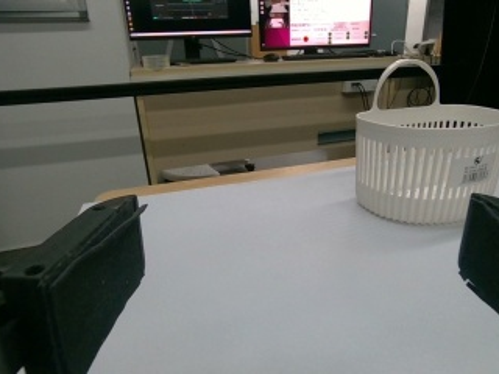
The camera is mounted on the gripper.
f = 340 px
Prompt: Does the right side of the frame lie nearer to the basket located at x=432, y=147 than the left side does?
Response: Yes.

Prompt: Hit the basket located at x=432, y=147 from its right side, as seen in the image: would it move toward the picture's middle?
Response: Yes.

